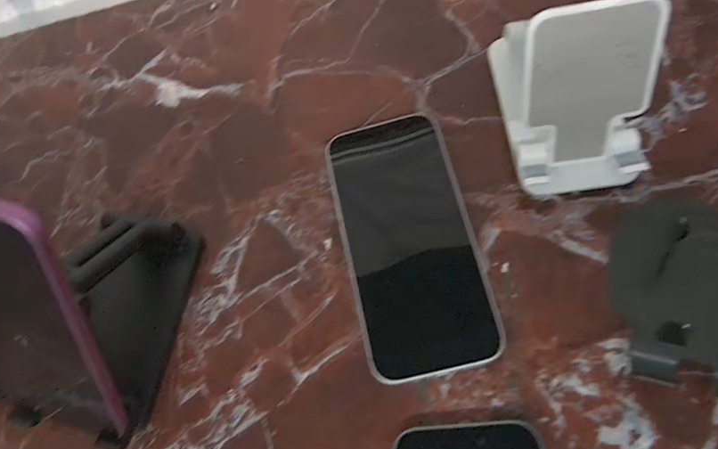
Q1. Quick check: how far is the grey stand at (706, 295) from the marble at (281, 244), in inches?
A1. Approximately 8.6 inches.

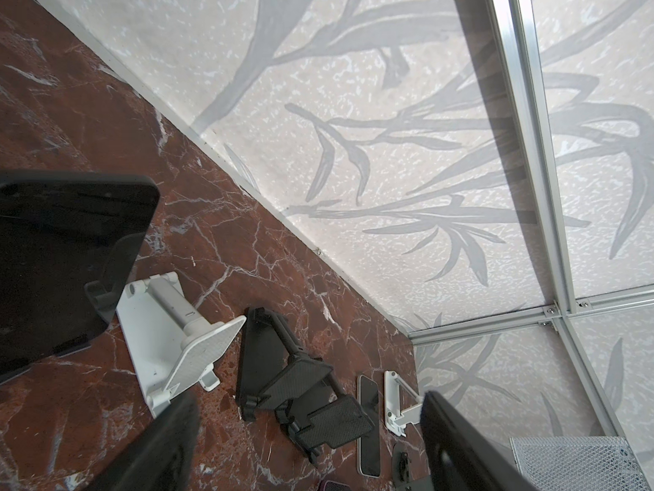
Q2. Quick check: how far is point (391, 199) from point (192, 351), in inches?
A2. Approximately 16.3 inches.

